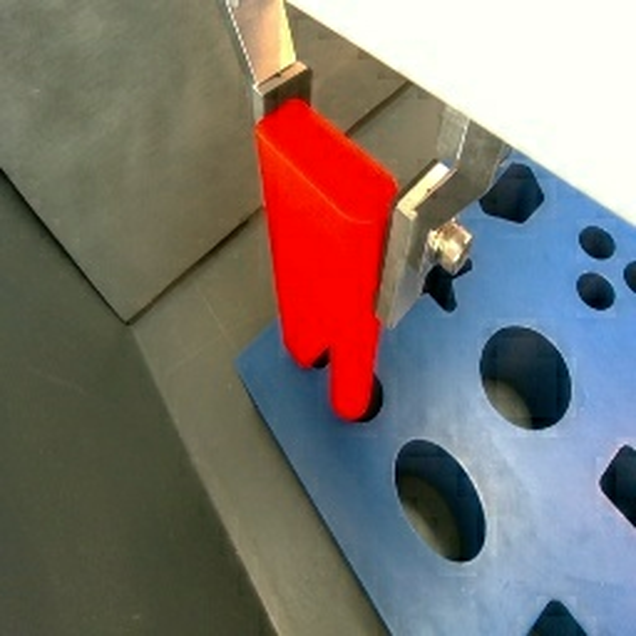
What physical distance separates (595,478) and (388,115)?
0.901ft

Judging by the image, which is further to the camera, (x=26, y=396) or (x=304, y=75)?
(x=26, y=396)

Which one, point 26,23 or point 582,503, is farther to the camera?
point 26,23

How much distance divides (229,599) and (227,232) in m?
0.20

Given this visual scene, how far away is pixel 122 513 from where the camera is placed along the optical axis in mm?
172

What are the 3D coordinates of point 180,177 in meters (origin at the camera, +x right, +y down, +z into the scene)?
(-0.099, -0.082, 0.295)

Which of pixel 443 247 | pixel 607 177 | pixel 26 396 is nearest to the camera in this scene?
pixel 607 177

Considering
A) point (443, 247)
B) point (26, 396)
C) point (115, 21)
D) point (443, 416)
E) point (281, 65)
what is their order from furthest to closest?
1. point (115, 21)
2. point (443, 416)
3. point (26, 396)
4. point (281, 65)
5. point (443, 247)

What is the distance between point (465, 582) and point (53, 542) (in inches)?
6.26

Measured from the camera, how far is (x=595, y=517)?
16.6 centimetres

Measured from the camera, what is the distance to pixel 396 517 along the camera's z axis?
175 millimetres

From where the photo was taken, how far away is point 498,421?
187mm

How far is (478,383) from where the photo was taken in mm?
196

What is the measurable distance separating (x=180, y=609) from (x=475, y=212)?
0.736 feet

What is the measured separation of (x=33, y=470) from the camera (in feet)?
0.47

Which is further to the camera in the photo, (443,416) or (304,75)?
(443,416)

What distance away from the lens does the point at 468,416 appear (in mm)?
190

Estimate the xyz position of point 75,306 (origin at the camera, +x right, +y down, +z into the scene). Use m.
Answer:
(-0.148, -0.007, 0.244)

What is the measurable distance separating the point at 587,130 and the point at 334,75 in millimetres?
306

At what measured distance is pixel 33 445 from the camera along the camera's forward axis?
0.15 m

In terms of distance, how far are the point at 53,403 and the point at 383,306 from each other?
151 millimetres

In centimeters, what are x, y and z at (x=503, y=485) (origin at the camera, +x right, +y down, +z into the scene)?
(8.7, 5.6, 17.5)

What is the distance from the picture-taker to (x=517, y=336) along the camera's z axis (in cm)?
21.0
